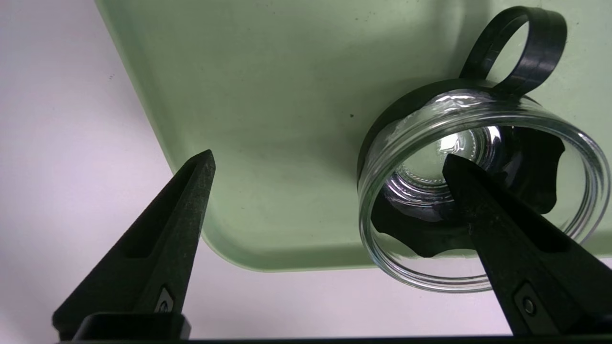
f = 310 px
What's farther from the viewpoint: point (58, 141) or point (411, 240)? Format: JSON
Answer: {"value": "point (58, 141)"}
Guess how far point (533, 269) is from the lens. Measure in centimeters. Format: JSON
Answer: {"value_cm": 7.5}
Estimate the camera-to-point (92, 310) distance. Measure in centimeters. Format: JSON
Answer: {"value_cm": 6.1}
